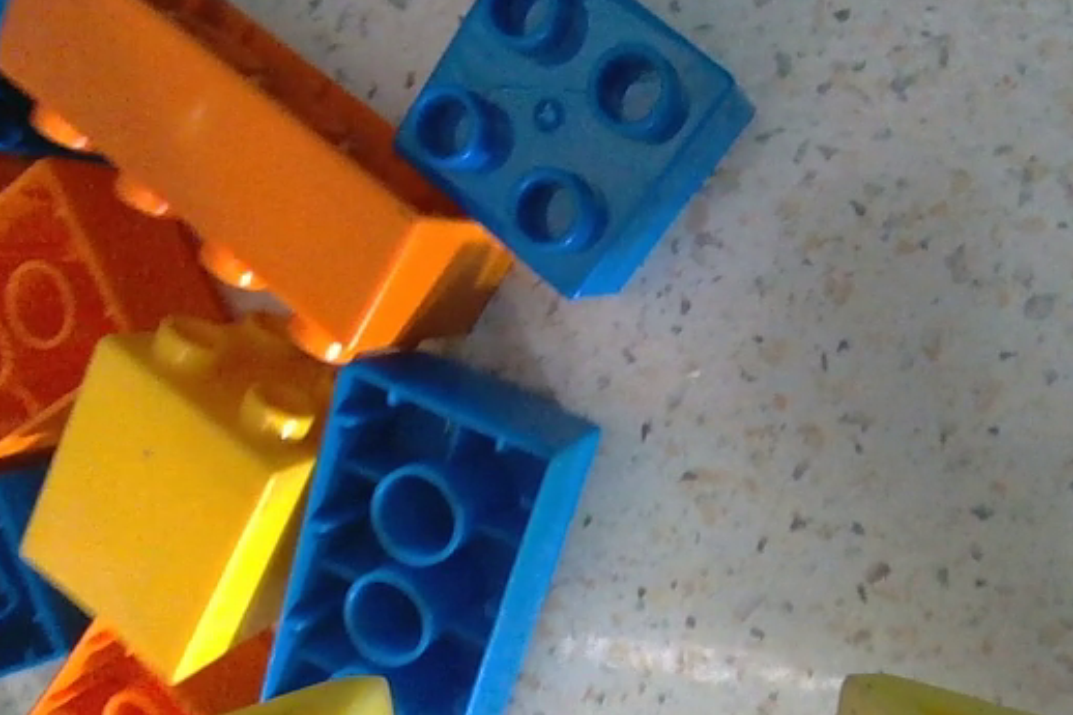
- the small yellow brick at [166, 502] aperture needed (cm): 3.4
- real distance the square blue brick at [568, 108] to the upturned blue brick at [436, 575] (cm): 6.3
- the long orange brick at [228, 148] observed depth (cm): 9.5
